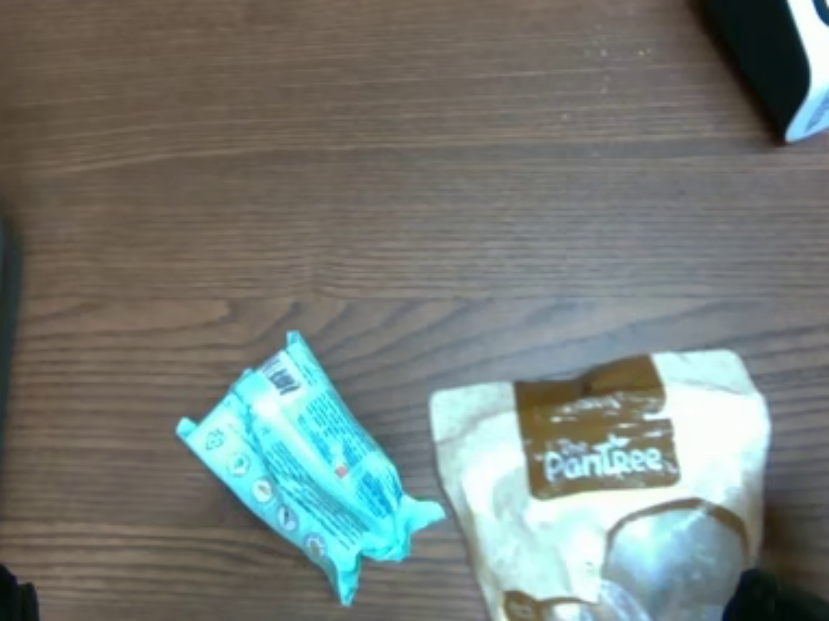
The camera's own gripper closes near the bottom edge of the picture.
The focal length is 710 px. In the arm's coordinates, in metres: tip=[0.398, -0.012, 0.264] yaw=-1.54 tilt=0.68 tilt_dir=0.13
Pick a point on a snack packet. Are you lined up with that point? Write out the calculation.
Snack packet: at (602, 465)
Spot straight below the gripper: (396, 541)
Offset right in the picture ~ 0.094 m
Offset up in the picture ~ 0.035 m
Picture right, in the arm's axes = (cos(yaw), sin(yaw)) = (cos(-1.54), sin(-1.54)) = (0.031, -1.000)
Picture up, in the arm's axes = (-sin(yaw), cos(yaw)) = (1.000, 0.031)
Move = offset right * picture right + offset up * picture up = 0.094 * (0.031, -1.000) + 0.035 * (1.000, 0.031) = (0.038, -0.093) m
Target = tip + move = (0.398, -0.012) + (0.038, -0.093) = (0.436, -0.105) m
Length of the move = sqrt(0.038**2 + (-0.093)**2) = 0.100 m
Lined up (within 0.02 m)? 0.100 >= 0.02, so no
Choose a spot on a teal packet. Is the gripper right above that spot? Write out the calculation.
Teal packet: at (283, 444)
Spot straight below the gripper: (396, 541)
Offset right in the picture ~ -0.055 m
Offset up in the picture ~ 0.045 m
Picture right, in the arm's axes = (cos(yaw), sin(yaw)) = (cos(-1.54), sin(-1.54)) = (0.031, -1.000)
Picture up, in the arm's axes = (-sin(yaw), cos(yaw)) = (1.000, 0.031)
Move = offset right * picture right + offset up * picture up = -0.055 * (0.031, -1.000) + 0.045 * (1.000, 0.031) = (0.043, 0.056) m
Target = tip + move = (0.398, -0.012) + (0.043, 0.056) = (0.441, 0.044) m
Length of the move = sqrt(0.043**2 + 0.056**2) = 0.071 m
Lined up (within 0.02 m)? 0.071 >= 0.02, so no
